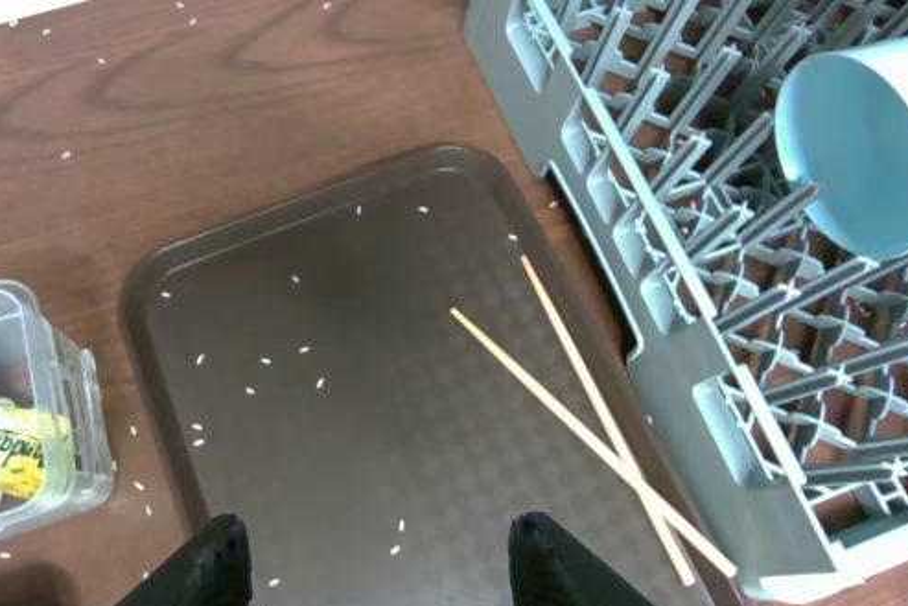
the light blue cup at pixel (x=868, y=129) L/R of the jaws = right
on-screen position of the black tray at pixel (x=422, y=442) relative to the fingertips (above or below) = above
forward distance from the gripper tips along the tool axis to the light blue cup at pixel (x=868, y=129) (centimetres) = 25.8
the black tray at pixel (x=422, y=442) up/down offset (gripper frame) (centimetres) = down: 16.8
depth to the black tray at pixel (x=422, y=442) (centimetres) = 39.6
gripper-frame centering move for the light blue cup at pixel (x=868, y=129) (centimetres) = right: 25.8, up: 3.0
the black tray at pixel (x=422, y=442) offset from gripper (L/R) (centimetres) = right: 2.8
